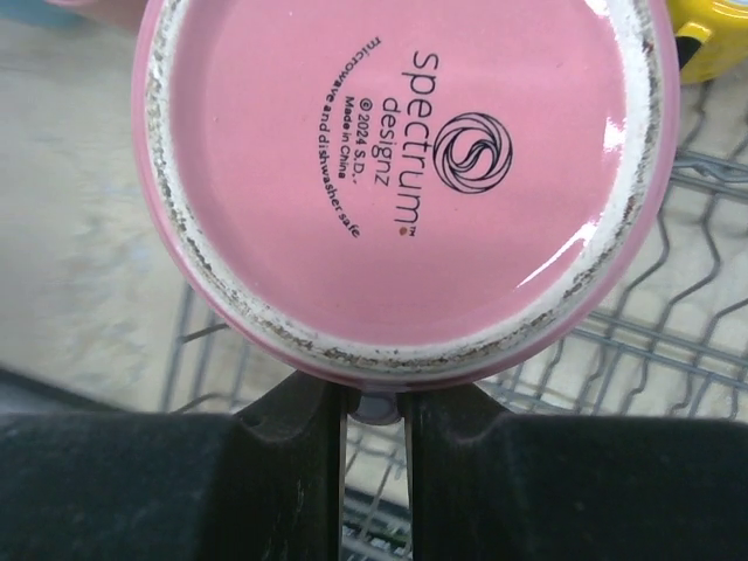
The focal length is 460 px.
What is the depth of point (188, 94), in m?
0.085
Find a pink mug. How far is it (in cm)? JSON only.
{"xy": [403, 189], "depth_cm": 8.6}
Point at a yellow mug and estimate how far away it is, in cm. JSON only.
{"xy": [710, 28], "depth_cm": 21.4}
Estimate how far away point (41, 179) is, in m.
0.413
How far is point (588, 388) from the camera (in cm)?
32.8
